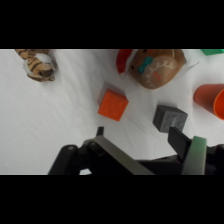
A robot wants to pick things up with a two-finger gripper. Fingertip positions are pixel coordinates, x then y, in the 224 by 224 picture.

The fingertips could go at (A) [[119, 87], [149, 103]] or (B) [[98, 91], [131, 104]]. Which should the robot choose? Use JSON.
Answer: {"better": "B", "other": "slips"}

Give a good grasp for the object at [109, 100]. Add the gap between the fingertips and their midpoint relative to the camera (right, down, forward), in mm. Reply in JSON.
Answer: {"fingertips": [[98, 97], [126, 110]], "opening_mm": 79, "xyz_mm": [1, -24, 310]}

